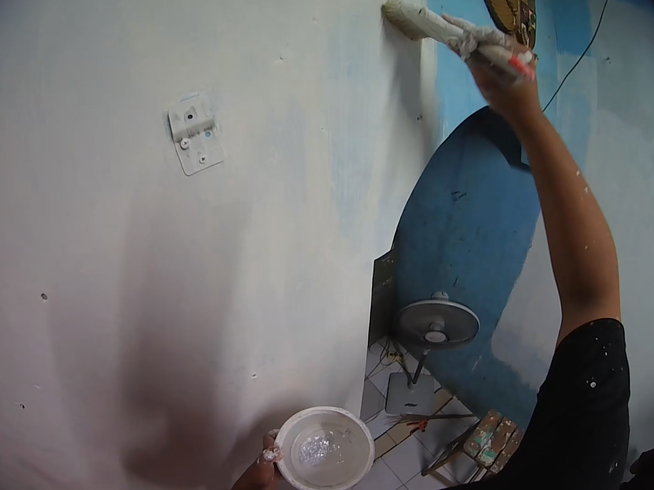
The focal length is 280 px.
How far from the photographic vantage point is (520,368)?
1173 mm

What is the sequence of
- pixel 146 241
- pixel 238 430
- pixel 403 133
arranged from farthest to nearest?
1. pixel 238 430
2. pixel 403 133
3. pixel 146 241

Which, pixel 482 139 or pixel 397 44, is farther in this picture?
pixel 482 139

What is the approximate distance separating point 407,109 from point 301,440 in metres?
0.588

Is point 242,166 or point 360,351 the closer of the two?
point 242,166

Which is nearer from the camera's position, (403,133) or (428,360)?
(403,133)

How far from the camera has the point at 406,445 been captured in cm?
146.6

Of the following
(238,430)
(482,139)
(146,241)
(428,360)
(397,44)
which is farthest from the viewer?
(428,360)

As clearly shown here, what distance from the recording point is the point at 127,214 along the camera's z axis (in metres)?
0.198

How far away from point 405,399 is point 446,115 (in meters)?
1.967

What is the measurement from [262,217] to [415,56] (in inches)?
11.39

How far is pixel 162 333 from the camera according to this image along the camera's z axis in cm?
26.6

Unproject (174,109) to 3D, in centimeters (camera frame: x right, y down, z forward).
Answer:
(-12.2, -11.3, 18.3)

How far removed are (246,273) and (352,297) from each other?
0.186 m

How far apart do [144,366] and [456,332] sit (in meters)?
1.272

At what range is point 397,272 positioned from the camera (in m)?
1.902

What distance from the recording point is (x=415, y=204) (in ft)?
5.253

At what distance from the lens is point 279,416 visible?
479mm

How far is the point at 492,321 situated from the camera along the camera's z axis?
1367 millimetres

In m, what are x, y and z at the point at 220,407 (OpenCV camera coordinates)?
(-0.174, 0.268, 0.378)

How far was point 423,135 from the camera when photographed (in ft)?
1.186

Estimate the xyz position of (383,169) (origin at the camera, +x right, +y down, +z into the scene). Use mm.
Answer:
(75, -99, 350)

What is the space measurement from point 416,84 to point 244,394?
1.752ft
